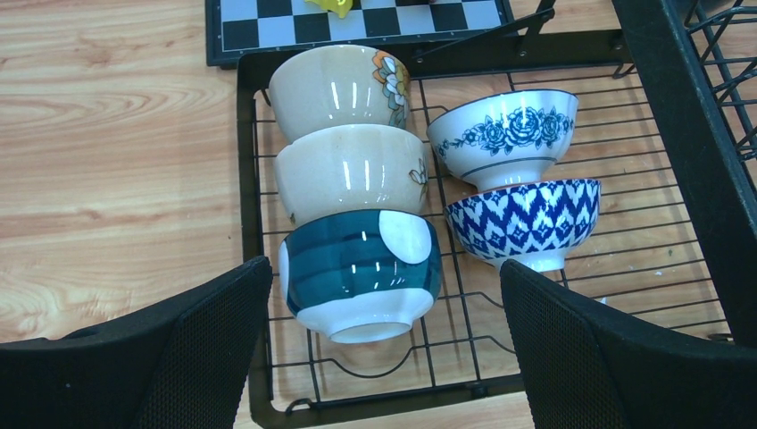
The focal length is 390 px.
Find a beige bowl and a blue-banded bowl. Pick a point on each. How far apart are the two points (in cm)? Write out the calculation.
Beige bowl: at (351, 167), depth ≈ 24.3 cm
Blue-banded bowl: at (361, 255), depth ≈ 22.5 cm
Difference in the image plane ≈ 5.4 cm
Depth difference = 24.3 − 22.5 = 1.8 cm
Distance = √(difference in the image plane² + depth difference²) = √(5.4² + 1.8²) = 5.7 cm
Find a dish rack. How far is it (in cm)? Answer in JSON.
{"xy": [674, 170], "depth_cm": 12.5}
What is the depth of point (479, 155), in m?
0.278
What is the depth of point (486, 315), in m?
0.332
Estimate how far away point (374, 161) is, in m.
0.246
